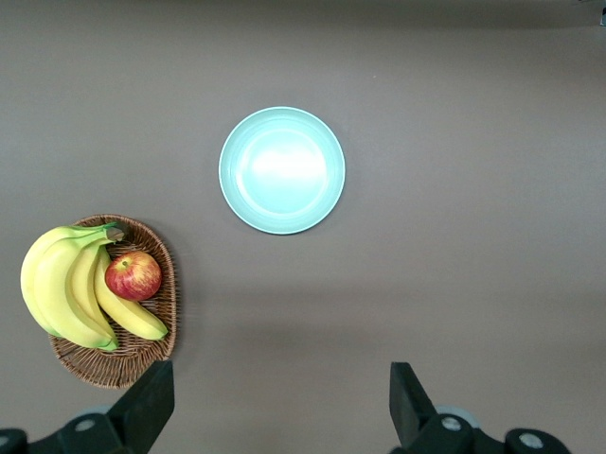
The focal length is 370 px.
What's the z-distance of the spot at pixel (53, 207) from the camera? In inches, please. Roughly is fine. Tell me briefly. Approximately 24 inches.
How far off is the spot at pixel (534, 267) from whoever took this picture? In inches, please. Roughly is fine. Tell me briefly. I'd estimate 24 inches.
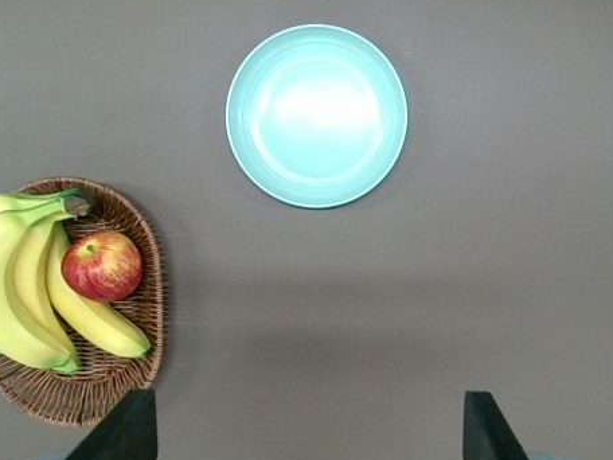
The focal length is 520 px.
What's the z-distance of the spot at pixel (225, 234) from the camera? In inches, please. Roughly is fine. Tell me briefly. Approximately 24 inches.
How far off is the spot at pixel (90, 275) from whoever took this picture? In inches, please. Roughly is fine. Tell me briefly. I'd estimate 21 inches.
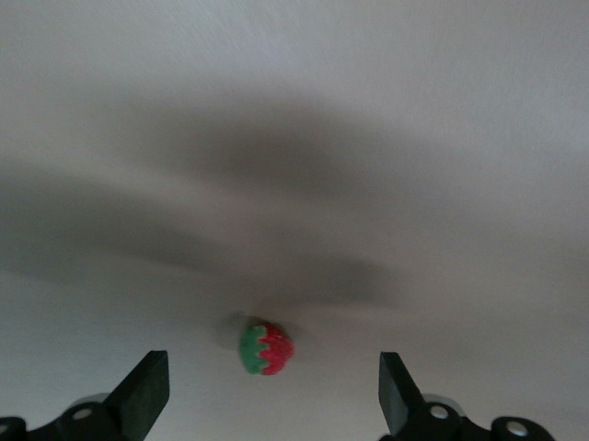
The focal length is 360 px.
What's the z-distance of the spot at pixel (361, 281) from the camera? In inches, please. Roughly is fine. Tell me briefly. Approximately 9 inches.
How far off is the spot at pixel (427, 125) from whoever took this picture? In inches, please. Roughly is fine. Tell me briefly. I'd estimate 7 inches.
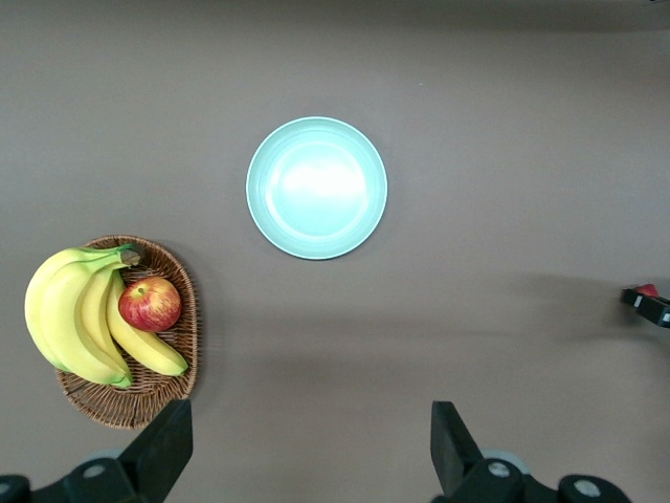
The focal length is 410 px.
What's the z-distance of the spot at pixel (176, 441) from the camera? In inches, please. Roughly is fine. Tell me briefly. Approximately 5 inches.
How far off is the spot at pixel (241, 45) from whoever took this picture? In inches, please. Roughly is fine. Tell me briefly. I'd estimate 23 inches.
